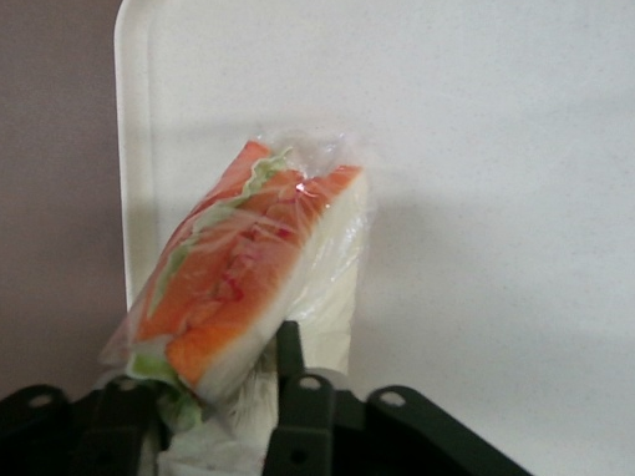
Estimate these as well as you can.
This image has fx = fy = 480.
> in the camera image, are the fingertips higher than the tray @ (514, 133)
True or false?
False
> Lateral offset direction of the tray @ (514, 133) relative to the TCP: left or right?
right
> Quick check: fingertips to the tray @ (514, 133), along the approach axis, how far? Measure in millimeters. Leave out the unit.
31
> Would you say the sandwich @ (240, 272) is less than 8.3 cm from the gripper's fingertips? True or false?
True
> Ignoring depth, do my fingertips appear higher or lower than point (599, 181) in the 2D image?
Lower
